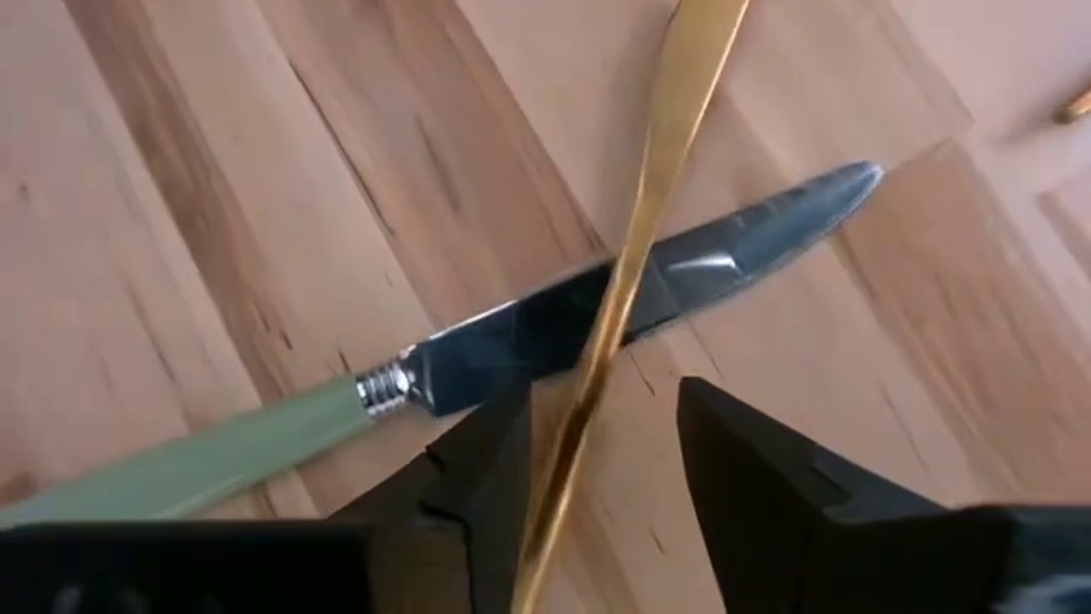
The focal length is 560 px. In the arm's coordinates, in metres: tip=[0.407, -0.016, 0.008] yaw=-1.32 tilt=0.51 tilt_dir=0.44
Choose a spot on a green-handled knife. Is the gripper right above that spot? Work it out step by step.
Green-handled knife: at (563, 348)
Spot straight below the gripper: (610, 399)
Gap right in the picture: about -0.010 m
Gap up in the picture: about 0.012 m
Picture right, in the arm's axes = (cos(yaw), sin(yaw)) = (cos(-1.32), sin(-1.32)) = (0.248, -0.969)
Picture up, in the arm's axes = (-sin(yaw), cos(yaw)) = (0.969, 0.248)
Move = gap right * picture right + gap up * picture up = -0.010 * (0.248, -0.969) + 0.012 * (0.969, 0.248) = (0.009, 0.013) m
New position = tip + move = (0.407, -0.016) + (0.009, 0.013) = (0.416, -0.003) m
Distance to move = sqrt(0.009^2 + 0.013^2) = 0.016 m
Lined up (within 0.02 m)? 0.016 < 0.02, so yes
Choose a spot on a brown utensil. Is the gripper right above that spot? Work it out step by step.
Brown utensil: at (640, 256)
Spot straight below the gripper: (610, 399)
Gap right in the picture: about 0.007 m
Gap up in the picture: about 0.032 m
Picture right, in the arm's axes = (cos(yaw), sin(yaw)) = (cos(-1.32), sin(-1.32)) = (0.248, -0.969)
Picture up, in the arm's axes = (-sin(yaw), cos(yaw)) = (0.969, 0.248)
Move = gap right * picture right + gap up * picture up = 0.007 * (0.248, -0.969) + 0.032 * (0.969, 0.248) = (0.033, 0.001) m
New position = tip + move = (0.407, -0.016) + (0.033, 0.001) = (0.440, -0.015) m
Distance to move = sqrt(0.033^2 + 0.001^2) = 0.033 m
Lined up (within 0.02 m)? 0.033 >= 0.02, so no
